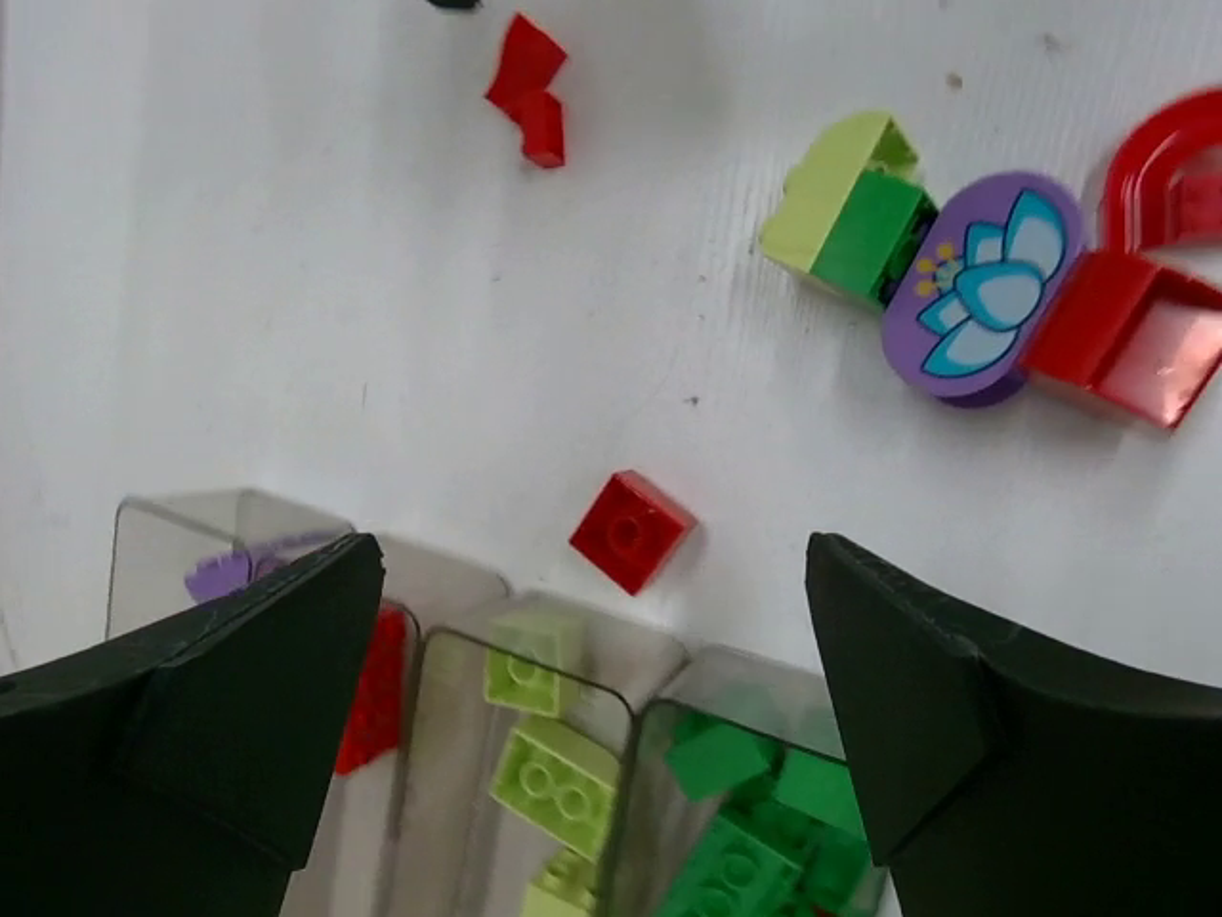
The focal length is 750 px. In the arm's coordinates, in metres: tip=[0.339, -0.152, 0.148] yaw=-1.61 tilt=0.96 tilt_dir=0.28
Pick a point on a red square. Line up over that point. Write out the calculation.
Red square: at (634, 526)
Where the gripper would land: (747, 513)
Offset right in the picture ≈ -0.035 m
Offset up in the picture ≈ -0.003 m
Picture right, in the arm's axes = (cos(yaw), sin(yaw)) = (cos(-1.61), sin(-1.61)) = (-0.039, -0.999)
Picture up, in the arm's axes = (-sin(yaw), cos(yaw)) = (0.999, -0.039)
Move = offset right × picture right + offset up × picture up = -0.035 × (-0.039, -0.999) + (-0.003) × (0.999, -0.039) = (-0.002, 0.035) m
New position = tip + move = (0.339, -0.152) + (-0.002, 0.035) = (0.337, -0.117) m
Length of the move = √((-0.002)² + 0.035²) = 0.035 m
Lined up already (within 0.02 m)? 0.035 ≥ 0.02, so no
